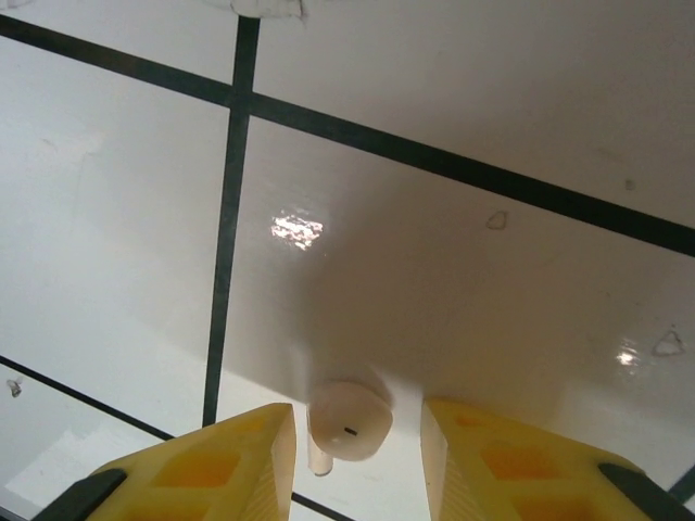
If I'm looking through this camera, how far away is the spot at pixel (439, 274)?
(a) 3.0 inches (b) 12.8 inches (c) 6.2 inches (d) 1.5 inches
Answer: (a) 3.0 inches
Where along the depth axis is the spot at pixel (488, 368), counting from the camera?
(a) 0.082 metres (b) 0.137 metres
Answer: (a) 0.082 metres
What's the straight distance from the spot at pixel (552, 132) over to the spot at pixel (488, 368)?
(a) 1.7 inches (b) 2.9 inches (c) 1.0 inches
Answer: (a) 1.7 inches
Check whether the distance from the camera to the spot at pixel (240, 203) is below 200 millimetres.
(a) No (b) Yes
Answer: (b) Yes
